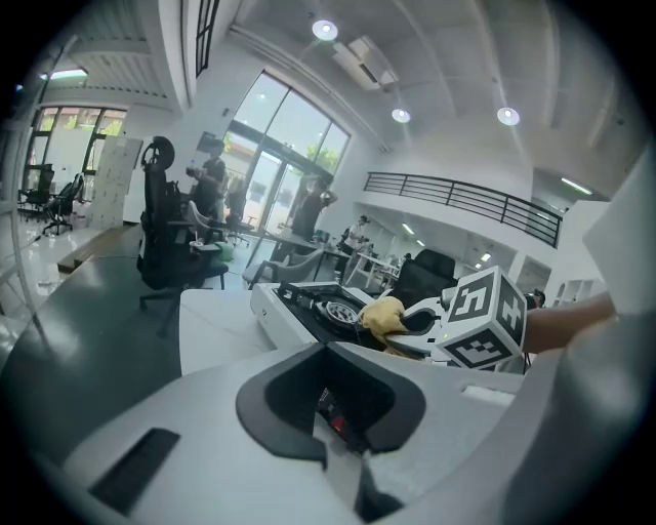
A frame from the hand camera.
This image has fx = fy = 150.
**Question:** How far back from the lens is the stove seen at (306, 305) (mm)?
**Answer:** 294 mm, roughly.

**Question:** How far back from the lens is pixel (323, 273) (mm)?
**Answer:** 3479 mm, roughly.

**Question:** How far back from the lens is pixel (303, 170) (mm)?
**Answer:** 4250 mm, roughly.

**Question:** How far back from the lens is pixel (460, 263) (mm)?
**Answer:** 4734 mm, roughly.

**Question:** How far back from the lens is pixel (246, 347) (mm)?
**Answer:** 232 mm, roughly.

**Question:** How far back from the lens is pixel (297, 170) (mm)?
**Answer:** 4161 mm, roughly.

